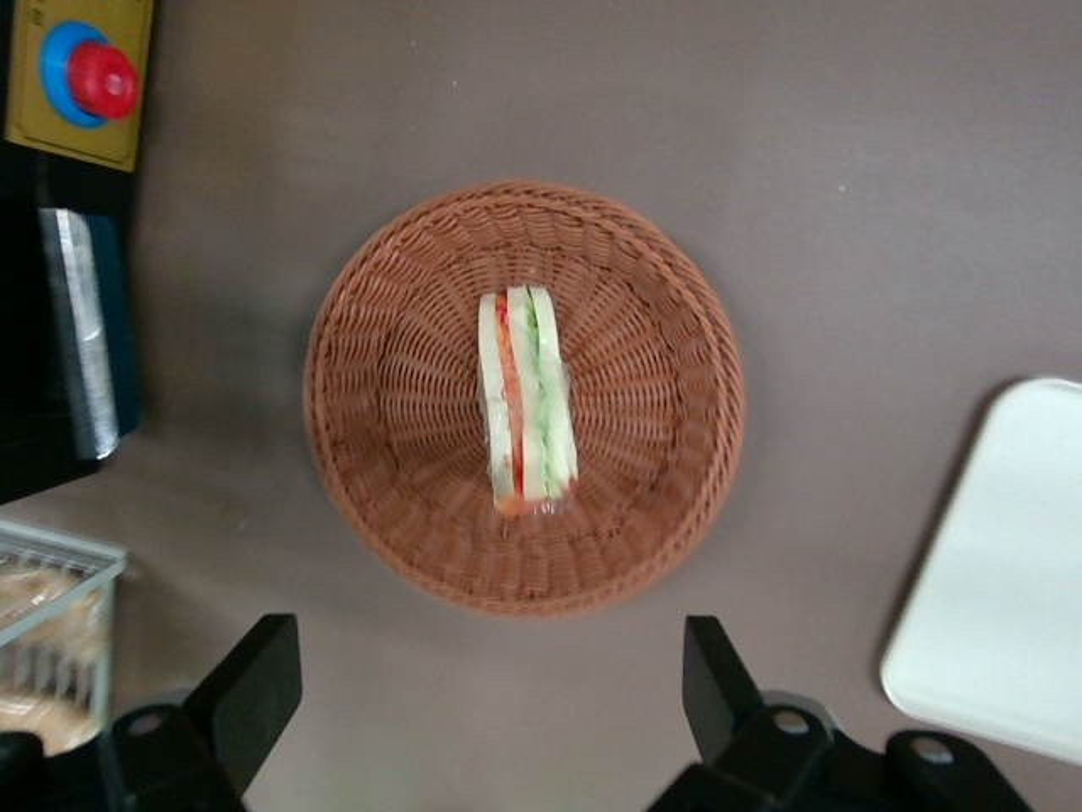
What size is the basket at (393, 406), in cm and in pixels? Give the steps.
True size ≈ 29.3 cm
Opposite edges: (305, 398), (743, 398)
Size in the image = 743 - 305 = 438 px
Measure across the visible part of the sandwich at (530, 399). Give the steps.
True size ≈ 5.1 cm
Opposite edges: (482, 405), (566, 396)
Size in the image = sqrt((566 - 482)^2 + (405 - 396)^2) = 84 px
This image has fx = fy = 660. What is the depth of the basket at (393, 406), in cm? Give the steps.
Distance = focal length * true size / size in the image = 660 * 29.3 / 438 = 44.2 cm
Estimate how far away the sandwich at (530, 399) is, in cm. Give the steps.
Distance = focal length * true size / size in the image = 660 * 5.1 / 84 = 40.1 cm
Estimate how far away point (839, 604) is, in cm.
49.0
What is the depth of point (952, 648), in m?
0.484
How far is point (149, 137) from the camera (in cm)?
47.6
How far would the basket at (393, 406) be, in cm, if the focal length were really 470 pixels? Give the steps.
Distance = focal length * true size / size in the image = 470 * 29.3 / 438 = 31.4 cm
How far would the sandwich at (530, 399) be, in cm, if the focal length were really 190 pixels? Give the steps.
Distance = focal length * true size / size in the image = 190 * 5.1 / 84 = 11.5 cm
